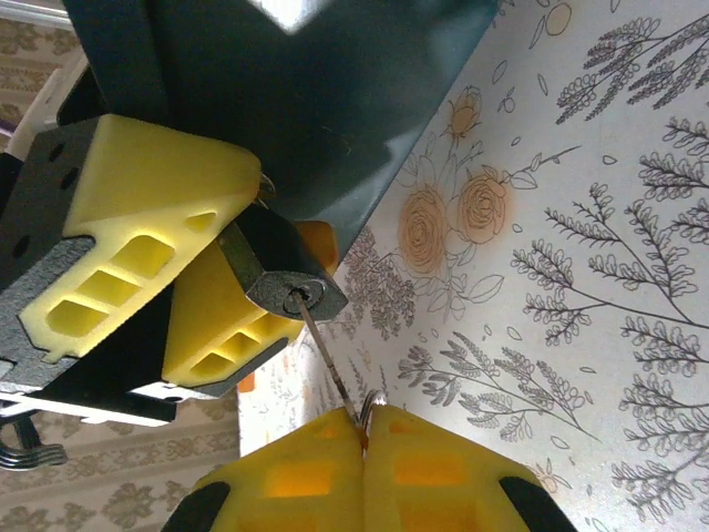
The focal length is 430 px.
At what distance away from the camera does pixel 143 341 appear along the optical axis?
140 millimetres

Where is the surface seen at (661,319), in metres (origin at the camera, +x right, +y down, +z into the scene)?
(0.076, 0.014, 0.108)

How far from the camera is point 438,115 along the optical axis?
0.617 feet

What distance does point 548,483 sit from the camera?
140mm

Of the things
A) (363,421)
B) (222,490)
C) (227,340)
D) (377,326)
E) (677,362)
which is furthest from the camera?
(377,326)

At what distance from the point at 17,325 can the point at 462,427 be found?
0.156m

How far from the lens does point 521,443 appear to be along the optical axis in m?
0.151

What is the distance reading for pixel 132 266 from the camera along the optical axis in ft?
0.311

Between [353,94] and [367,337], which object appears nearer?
[353,94]

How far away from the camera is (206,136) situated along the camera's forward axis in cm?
10.6

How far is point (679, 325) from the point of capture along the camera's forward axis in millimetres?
104

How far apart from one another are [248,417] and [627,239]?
1.833 feet

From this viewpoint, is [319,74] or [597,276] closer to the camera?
[319,74]

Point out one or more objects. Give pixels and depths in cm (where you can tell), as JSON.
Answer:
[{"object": "key", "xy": [328, 359]}, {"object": "padlock", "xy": [269, 269], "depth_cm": 8.9}]

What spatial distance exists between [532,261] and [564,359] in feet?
0.108

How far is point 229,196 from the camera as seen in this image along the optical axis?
94 millimetres

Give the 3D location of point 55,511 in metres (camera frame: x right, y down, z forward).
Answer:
(-0.433, 0.352, 0.613)

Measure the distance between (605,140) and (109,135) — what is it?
127 mm
